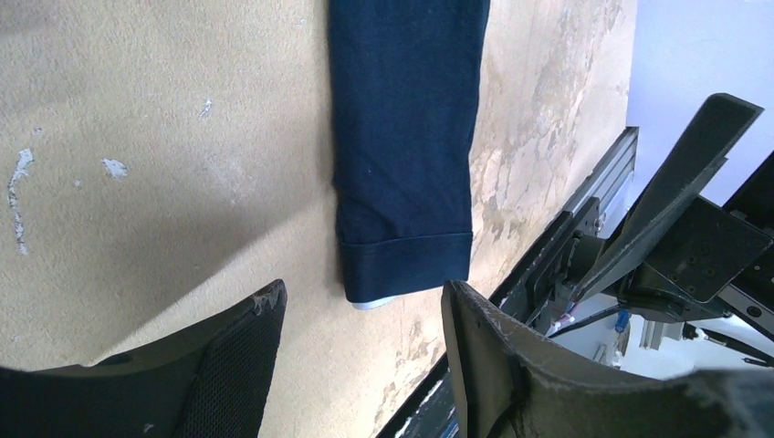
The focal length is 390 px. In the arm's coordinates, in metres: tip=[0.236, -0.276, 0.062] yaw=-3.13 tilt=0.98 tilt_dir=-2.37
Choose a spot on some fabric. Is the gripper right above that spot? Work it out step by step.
Fabric: at (407, 43)
Spot straight below the gripper: (290, 257)
Error right in the picture ≈ 0.055 m
Error up in the picture ≈ 0.100 m
Picture right, in the arm's axes = (cos(yaw), sin(yaw)) = (cos(-3.13), sin(-3.13)) = (-1.000, -0.012)
Picture up, in the arm's axes = (-sin(yaw), cos(yaw)) = (0.012, -1.000)
Move = error right × picture right + error up × picture up = 0.055 × (-1.000, -0.012) + 0.100 × (0.012, -1.000) = (-0.054, -0.101) m
New position = tip + move = (0.236, -0.276) + (-0.054, -0.101) = (0.182, -0.377) m
Distance to move = √((-0.054)² + (-0.101)²) = 0.115 m
Lined up (within 0.02 m)? 0.115 ≥ 0.02, so no
